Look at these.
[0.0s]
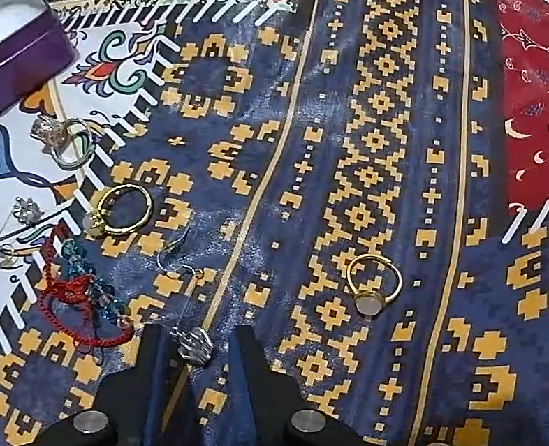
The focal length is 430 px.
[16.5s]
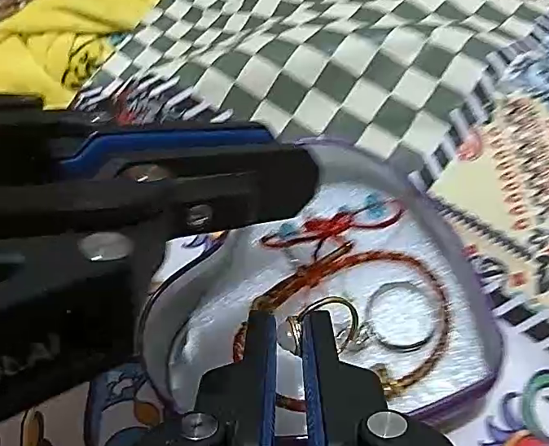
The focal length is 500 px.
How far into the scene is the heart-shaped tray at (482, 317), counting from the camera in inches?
5.0
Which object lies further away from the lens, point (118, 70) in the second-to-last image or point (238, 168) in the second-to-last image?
point (118, 70) in the second-to-last image
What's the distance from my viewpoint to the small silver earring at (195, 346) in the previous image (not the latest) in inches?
4.9
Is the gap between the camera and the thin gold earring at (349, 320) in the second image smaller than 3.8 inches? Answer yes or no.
No
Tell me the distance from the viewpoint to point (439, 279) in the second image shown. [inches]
5.6
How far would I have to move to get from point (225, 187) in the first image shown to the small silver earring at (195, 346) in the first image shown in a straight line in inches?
2.3
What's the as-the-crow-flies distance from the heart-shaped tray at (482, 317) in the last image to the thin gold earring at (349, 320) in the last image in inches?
1.5
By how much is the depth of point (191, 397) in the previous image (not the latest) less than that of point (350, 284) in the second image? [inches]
1.3
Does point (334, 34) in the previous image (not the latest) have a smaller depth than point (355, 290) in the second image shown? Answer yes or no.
No
